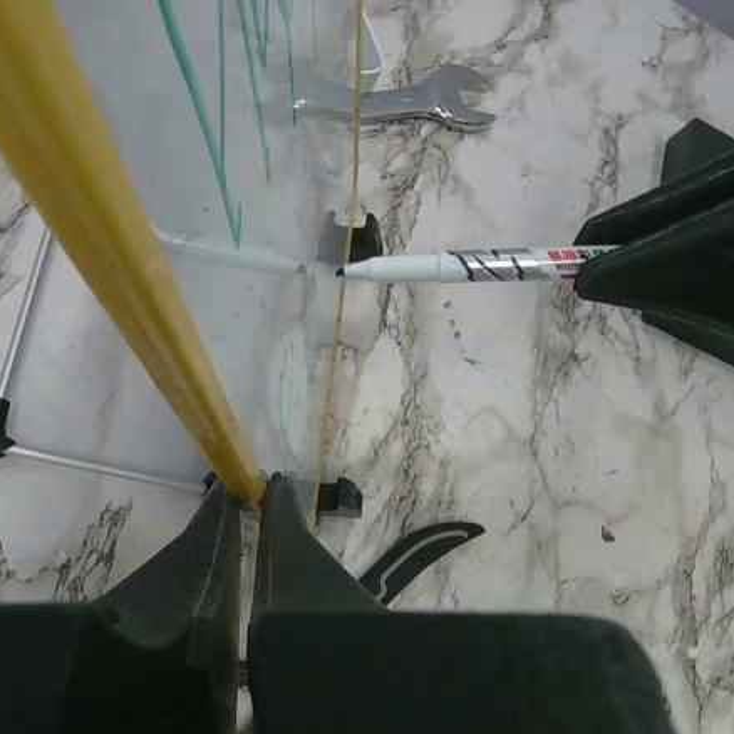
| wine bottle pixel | Not in this picture |
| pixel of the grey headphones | No grey headphones in this image |
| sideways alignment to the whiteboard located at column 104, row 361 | Left: 8 centimetres |
